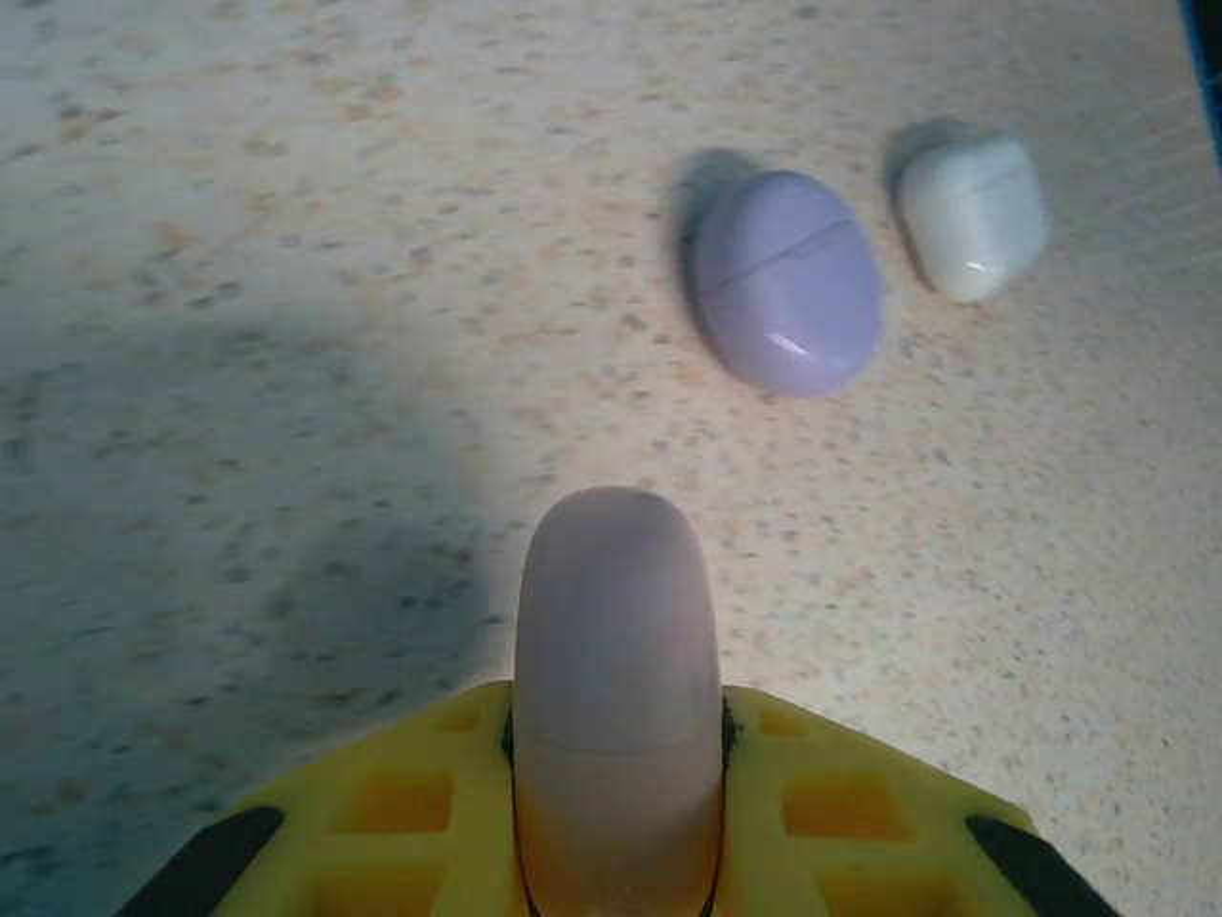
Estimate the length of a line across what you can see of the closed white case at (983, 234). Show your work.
Actual size ≈ 4.3 cm
Edges: (950, 143), (1002, 285)
Size in pixels = √((1002 − 950)² + (285 − 143)²) = 151 px
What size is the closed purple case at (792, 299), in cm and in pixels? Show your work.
Actual size ≈ 4.6 cm
Edges: (729, 194), (843, 384)
Size in pixels = √((843 − 729)² + (384 − 194)²) = 222 px
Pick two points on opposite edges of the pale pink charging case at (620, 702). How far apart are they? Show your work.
Actual size ≈ 1.9 cm
Edges: (512, 702), (720, 702)
Size in pixels = 720 − 512 = 208 px
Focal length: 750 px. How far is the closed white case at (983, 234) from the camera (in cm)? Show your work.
Depth = focal length × actual size / size in pixels = 750 × 4.3 / 151 = 21.4 cm
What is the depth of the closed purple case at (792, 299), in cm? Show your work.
Depth = focal length × actual size / size in pixels = 750 × 4.6 / 222 = 15.5 cm
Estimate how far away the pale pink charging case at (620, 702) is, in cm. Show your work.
Depth = focal length × actual size / size in pixels = 750 × 1.9 / 208 = 6.9 cm
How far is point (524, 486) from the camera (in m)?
0.13
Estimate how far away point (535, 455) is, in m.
0.13
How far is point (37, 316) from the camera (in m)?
0.09
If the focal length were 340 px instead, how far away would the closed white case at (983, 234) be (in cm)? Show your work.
Depth = focal length × actual size / size in pixels = 340 × 4.3 / 151 = 9.7 cm
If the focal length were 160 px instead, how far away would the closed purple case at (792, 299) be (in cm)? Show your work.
Depth = focal length × actual size / size in pixels = 160 × 4.6 / 222 = 3.3 cm
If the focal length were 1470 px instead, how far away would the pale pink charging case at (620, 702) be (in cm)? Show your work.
Depth = focal length × actual size / size in pixels = 1470 × 1.9 / 208 = 13.4 cm
